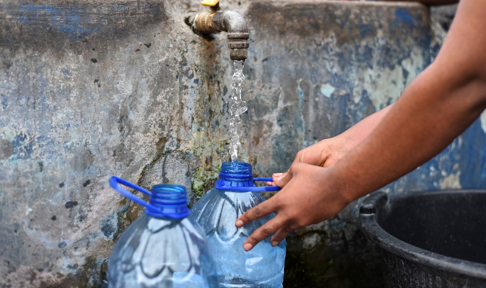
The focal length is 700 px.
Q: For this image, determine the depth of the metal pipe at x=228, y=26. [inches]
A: Maybe 39.4 in.
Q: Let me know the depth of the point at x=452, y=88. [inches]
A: 31.1 in, roughly.
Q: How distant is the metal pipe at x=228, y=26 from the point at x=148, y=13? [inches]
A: Around 5.1 in.
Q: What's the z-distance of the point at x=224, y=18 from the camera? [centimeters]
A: Roughly 101.0 cm from the viewpoint.
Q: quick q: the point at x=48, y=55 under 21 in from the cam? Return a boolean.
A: False
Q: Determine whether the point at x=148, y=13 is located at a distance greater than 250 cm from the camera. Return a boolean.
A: False
